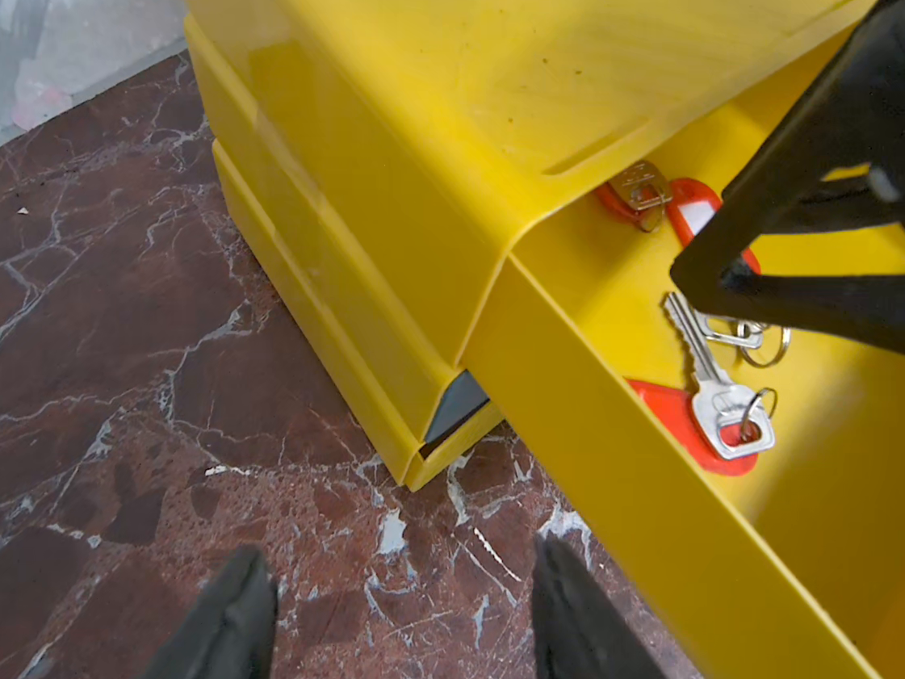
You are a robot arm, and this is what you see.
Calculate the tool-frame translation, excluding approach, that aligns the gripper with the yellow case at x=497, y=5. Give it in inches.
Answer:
Right 1.1 inches and up 3.1 inches
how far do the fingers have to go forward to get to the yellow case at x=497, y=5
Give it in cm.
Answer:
10.9 centimetres
